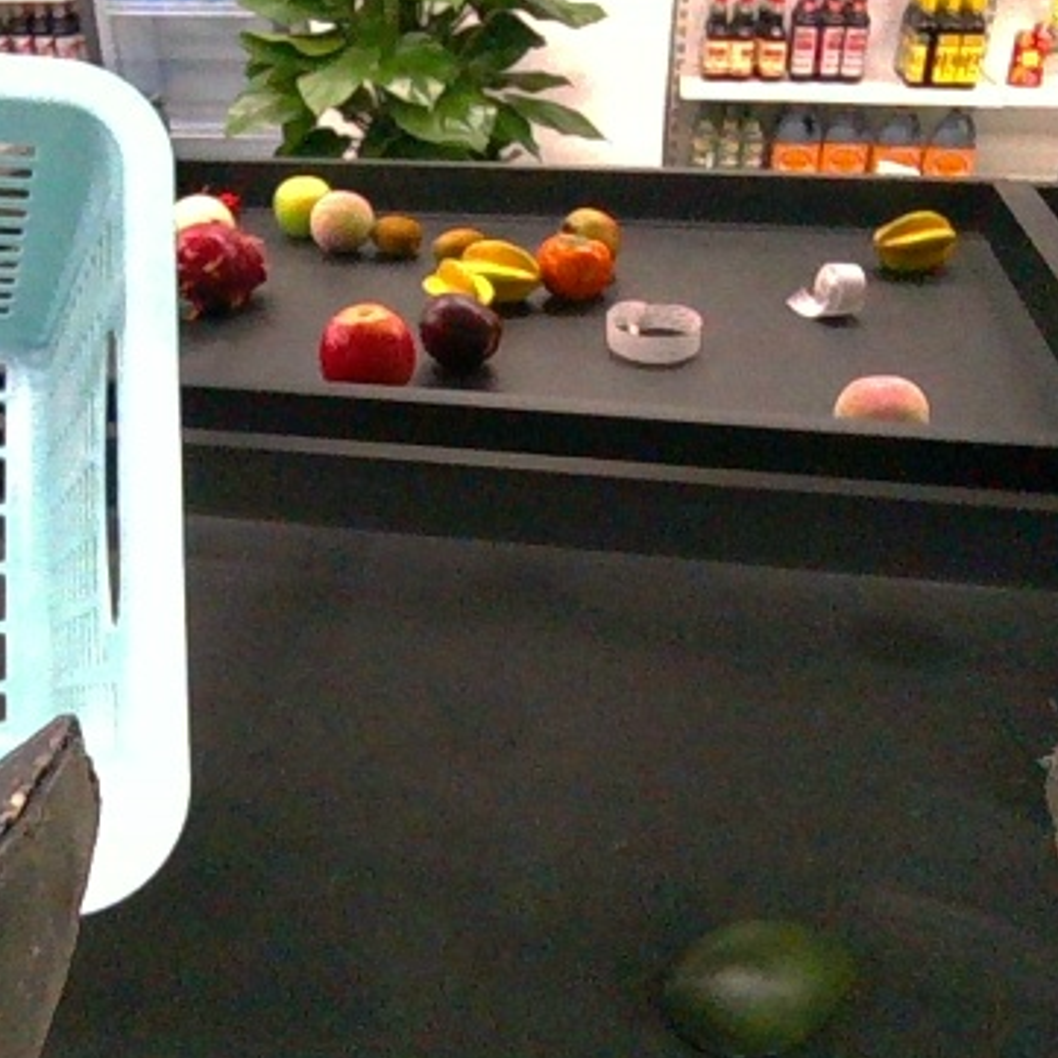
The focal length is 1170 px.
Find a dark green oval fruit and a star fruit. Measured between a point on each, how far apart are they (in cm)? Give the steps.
Dark green oval fruit: pixel (760, 986), depth: about 53.0 cm
Star fruit: pixel (496, 274), depth: about 131.1 cm
Offset in the image plane: about 47.4 cm
Depth offset = 131.1 - 53.0 = 78.1 cm
Straight-line distance = sqrt(offset in the image plane^2 + depth offset^2) = sqrt(47.4^2 + 78.1^2) = 91.4 cm
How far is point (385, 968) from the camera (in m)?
0.593
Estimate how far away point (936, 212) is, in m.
1.498
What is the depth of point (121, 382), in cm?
35.1
